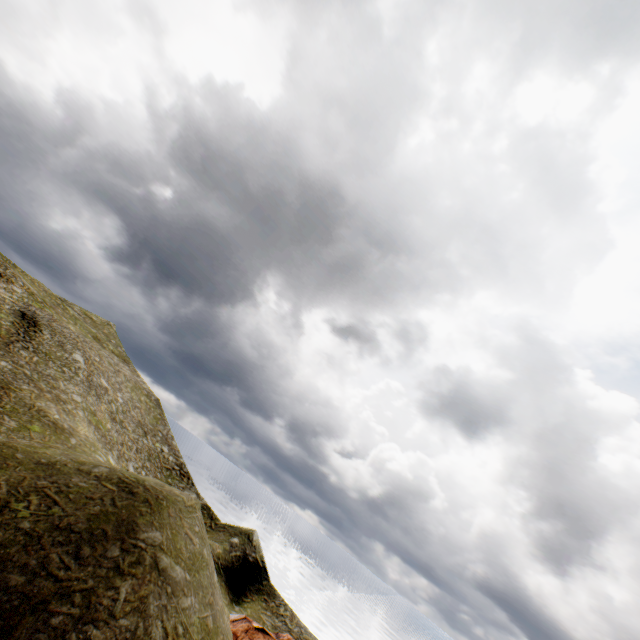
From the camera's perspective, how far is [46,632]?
12172mm

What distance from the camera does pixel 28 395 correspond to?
27.3 metres

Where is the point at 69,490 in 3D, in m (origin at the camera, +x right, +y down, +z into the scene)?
(-14.04, 9.56, 17.94)

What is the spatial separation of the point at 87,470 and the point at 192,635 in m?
11.3

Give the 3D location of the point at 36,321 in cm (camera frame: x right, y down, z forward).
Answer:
(-3499, 19, 3950)

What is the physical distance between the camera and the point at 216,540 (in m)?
36.2

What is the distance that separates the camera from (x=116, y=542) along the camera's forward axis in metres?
16.3

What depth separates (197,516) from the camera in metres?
21.8

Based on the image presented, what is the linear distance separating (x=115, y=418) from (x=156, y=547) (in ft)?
94.6

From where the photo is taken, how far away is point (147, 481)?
866 inches

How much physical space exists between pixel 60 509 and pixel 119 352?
55799 millimetres

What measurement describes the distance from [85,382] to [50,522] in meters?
26.9

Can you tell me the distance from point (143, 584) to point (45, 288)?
56.9 m

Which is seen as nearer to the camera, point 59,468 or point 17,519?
point 17,519

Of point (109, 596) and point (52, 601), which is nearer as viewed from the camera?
point (52, 601)

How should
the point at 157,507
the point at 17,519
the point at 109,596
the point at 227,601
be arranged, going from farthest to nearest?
the point at 227,601, the point at 157,507, the point at 17,519, the point at 109,596

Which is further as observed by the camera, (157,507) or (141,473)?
(141,473)

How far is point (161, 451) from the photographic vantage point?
46344 mm

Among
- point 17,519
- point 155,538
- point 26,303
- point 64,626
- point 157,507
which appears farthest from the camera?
point 26,303

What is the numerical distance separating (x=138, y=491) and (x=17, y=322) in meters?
30.2

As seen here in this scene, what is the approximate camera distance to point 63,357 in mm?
37906

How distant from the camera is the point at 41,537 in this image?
1489 cm

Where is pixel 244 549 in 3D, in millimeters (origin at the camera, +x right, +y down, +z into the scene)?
(-8619, 26200, 36531)
